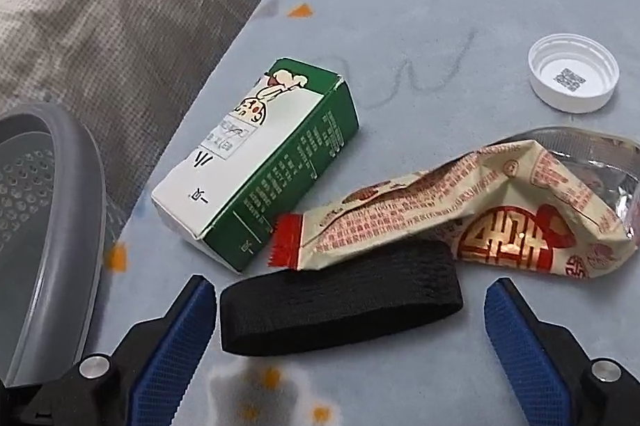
To centre the white cap at (574, 72) by trimming the frame, which side should I trim, left or right?

left

After rotating the image 180 degrees, would the white cap at (574, 72) be shown lower than the crumpled snack wrapper at (497, 217)?

yes

